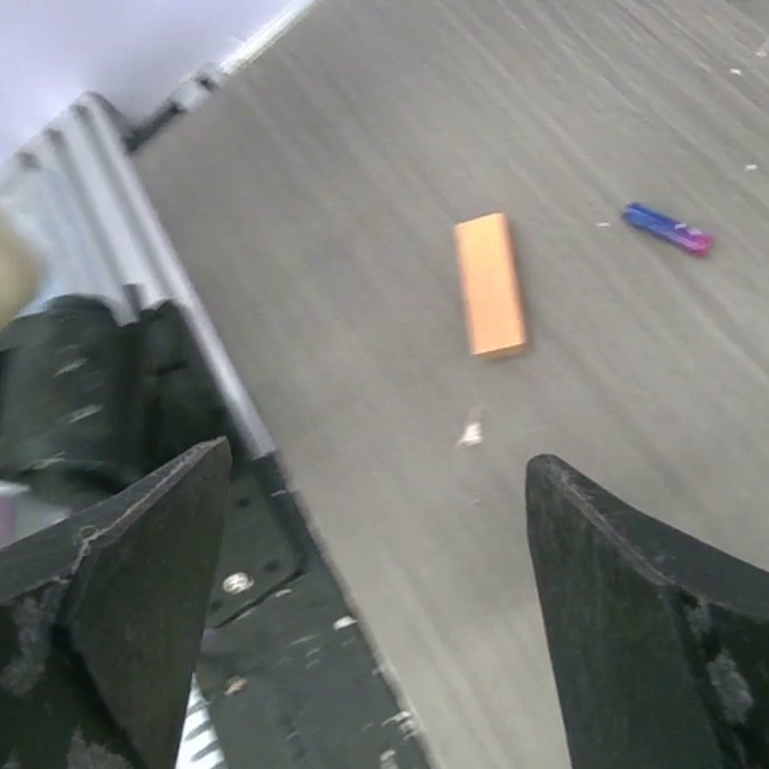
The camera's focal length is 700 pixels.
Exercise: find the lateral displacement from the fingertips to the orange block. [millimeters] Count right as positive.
55
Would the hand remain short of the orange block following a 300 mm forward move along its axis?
No
